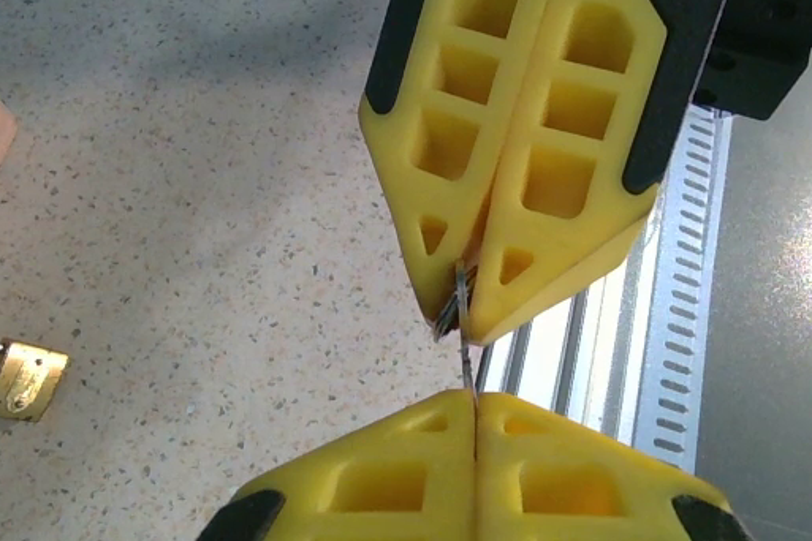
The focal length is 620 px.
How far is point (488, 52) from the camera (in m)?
0.100
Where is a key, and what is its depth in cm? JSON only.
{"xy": [464, 332], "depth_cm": 9.8}
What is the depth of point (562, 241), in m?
0.096
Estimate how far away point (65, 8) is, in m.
0.330
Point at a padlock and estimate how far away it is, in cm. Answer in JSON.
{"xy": [18, 377], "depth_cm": 25.0}
